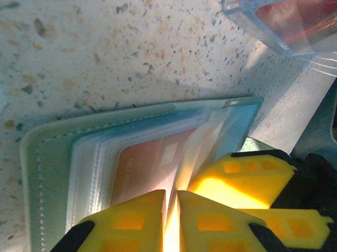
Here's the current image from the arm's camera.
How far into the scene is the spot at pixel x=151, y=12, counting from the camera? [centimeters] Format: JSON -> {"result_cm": 6.4}
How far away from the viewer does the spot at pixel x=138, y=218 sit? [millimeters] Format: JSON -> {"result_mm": 69}
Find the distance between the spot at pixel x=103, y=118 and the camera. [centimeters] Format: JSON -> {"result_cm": 6.6}
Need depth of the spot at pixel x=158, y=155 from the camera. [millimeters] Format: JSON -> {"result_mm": 84}
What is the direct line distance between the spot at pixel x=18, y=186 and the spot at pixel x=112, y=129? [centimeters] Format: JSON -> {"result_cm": 3.2}
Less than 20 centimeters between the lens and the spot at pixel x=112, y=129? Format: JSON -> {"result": true}
